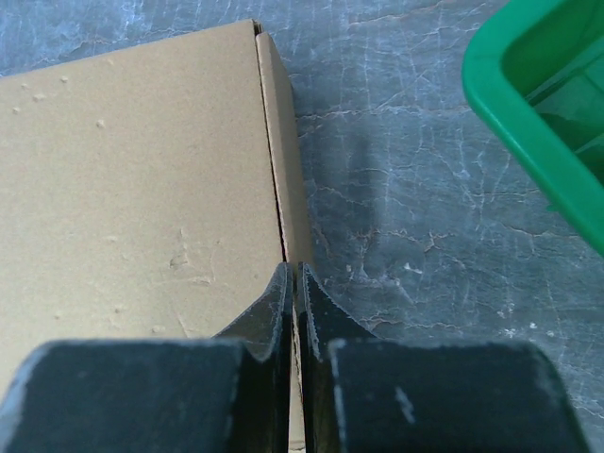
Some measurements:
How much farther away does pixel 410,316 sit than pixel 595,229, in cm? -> 8
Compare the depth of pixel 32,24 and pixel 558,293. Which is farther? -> pixel 32,24
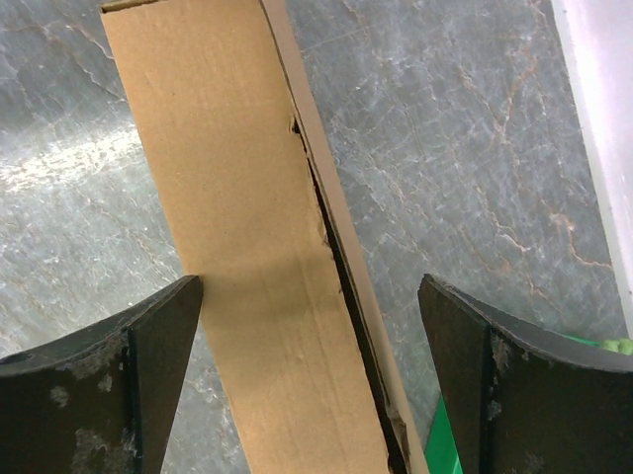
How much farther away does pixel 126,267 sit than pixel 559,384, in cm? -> 25
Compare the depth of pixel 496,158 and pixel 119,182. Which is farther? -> pixel 496,158
